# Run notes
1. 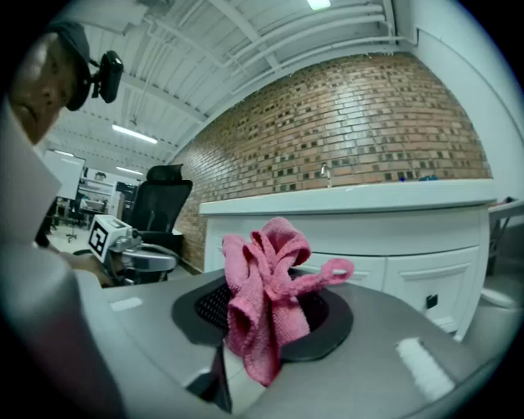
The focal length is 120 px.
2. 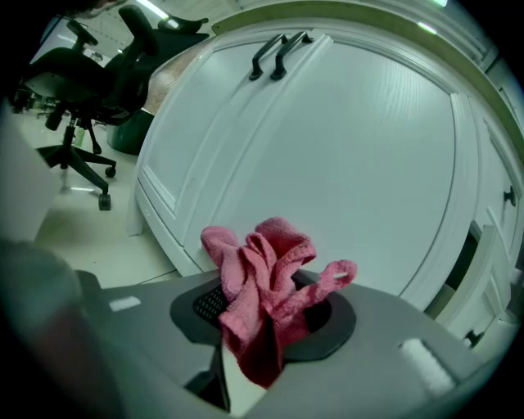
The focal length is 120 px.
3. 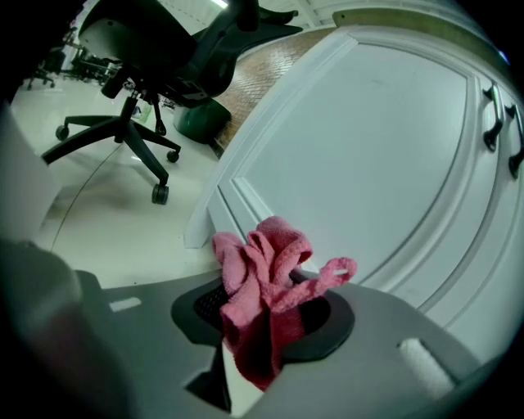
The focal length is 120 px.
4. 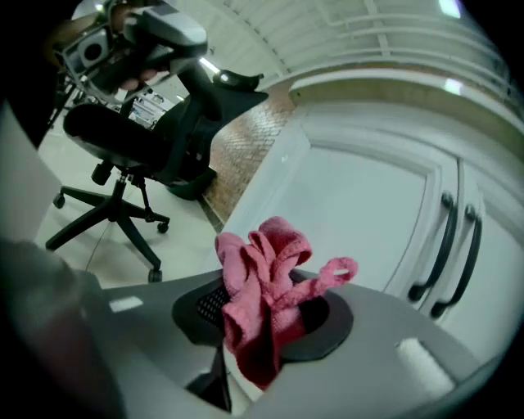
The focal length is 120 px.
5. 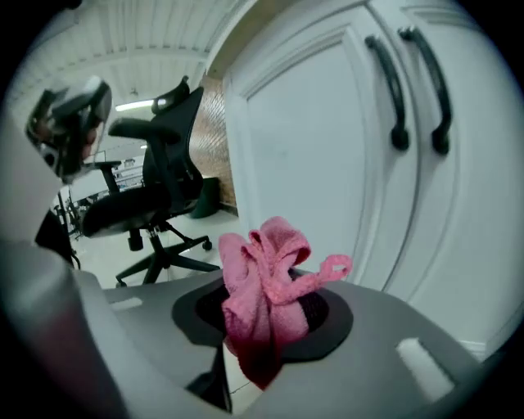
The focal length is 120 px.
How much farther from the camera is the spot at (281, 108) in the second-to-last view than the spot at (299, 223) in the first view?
37.8in
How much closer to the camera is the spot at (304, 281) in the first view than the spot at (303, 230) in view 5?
4.6in
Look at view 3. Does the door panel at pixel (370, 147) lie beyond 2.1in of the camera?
yes
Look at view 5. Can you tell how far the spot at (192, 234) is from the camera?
43.3in
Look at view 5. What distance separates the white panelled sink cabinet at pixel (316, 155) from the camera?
5.6in
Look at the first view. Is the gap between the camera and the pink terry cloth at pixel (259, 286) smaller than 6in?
yes
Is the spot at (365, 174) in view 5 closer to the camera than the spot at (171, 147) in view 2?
yes
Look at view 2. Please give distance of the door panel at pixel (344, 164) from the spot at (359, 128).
1.6in
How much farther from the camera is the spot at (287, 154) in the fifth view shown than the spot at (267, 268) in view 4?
3.5in
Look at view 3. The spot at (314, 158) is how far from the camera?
4.7in
